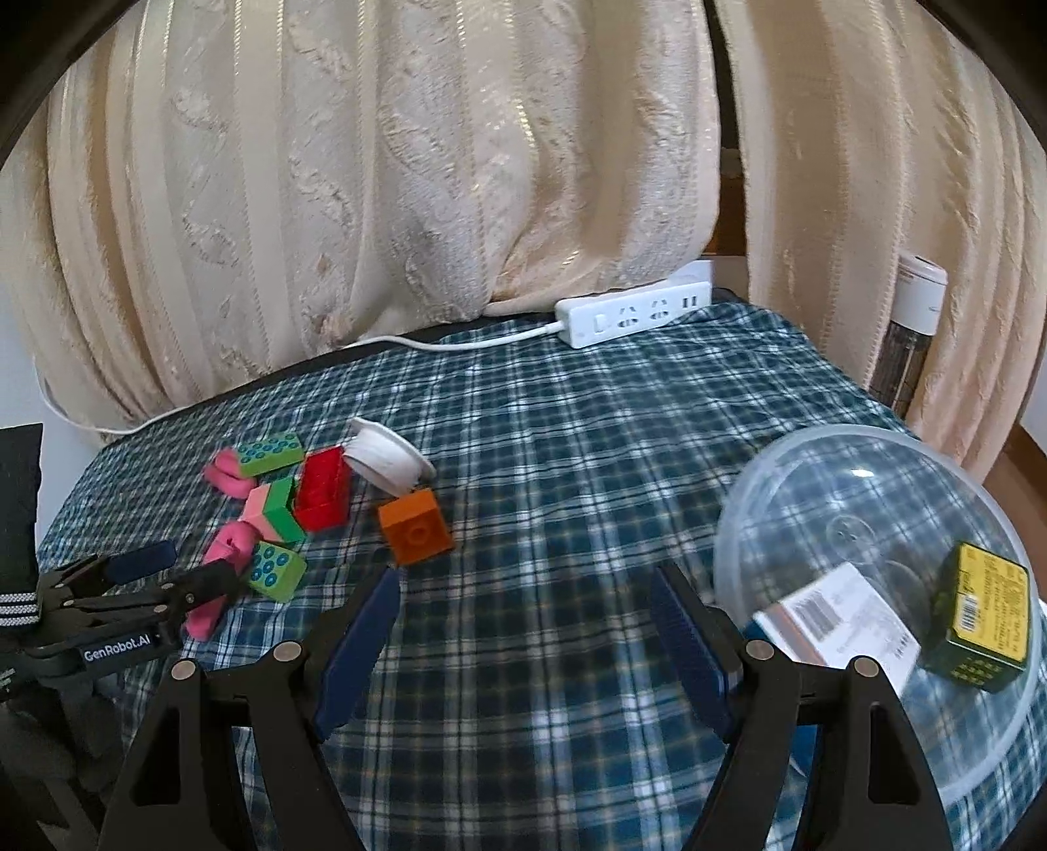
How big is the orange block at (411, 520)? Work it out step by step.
Real size ≈ 3.6 cm
Opposite edges: (402, 497), (427, 558)
Size in pixels = √((427 - 402)² + (558 - 497)²) = 66 px
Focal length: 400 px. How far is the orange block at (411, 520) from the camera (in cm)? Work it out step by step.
Distance from the camera = focal length × real size / size in pixels = 400 × 3.6 / 66 = 21.8 cm
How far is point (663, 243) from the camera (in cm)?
32.4
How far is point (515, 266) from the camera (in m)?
0.42
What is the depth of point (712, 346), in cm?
36.0
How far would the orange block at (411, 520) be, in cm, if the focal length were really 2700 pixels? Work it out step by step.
Distance from the camera = focal length × real size / size in pixels = 2700 × 3.6 / 66 = 147.3 cm
